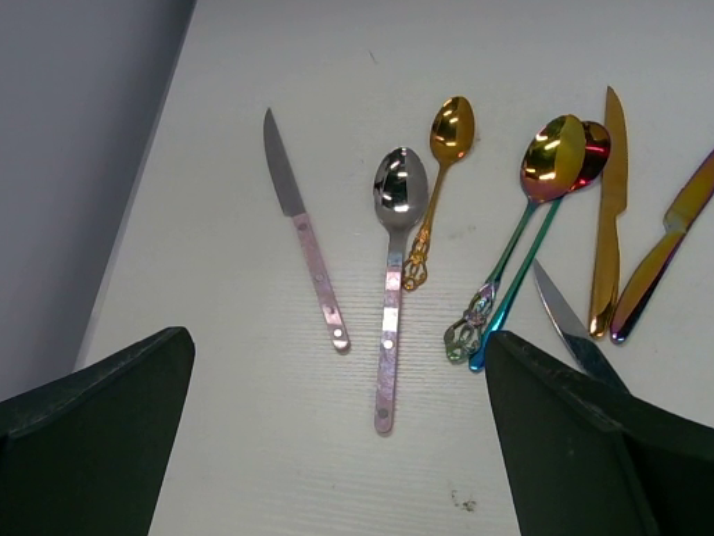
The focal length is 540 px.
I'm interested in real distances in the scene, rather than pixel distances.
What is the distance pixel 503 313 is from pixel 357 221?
13.1 cm

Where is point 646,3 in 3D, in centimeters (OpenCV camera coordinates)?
(25.4, -23.1, 47.3)

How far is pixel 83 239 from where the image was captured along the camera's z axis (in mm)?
448

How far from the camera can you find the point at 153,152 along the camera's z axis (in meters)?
0.485

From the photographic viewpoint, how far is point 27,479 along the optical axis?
0.077 metres

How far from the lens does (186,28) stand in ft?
1.898

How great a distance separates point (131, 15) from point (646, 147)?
18.20 inches

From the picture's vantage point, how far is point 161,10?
1.798 feet

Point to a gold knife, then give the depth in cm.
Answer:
(609, 207), 39.2 cm

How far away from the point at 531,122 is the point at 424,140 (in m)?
0.086

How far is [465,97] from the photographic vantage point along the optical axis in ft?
1.408

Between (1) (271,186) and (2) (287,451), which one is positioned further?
(1) (271,186)

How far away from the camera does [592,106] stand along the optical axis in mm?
435

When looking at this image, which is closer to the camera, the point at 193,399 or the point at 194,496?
the point at 194,496

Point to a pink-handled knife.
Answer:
(305, 235)

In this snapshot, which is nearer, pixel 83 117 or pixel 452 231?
pixel 452 231

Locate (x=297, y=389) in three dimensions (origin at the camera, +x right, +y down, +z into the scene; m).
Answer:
(-0.041, 0.083, 0.371)

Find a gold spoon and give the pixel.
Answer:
(440,172)

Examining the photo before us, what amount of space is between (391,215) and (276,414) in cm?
16.3

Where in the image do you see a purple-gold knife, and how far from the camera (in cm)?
(682, 228), 37.5 cm

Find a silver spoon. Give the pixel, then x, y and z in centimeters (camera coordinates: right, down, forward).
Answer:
(395, 270), at (2.8, 0.2, 39.3)

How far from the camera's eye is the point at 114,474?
104 millimetres
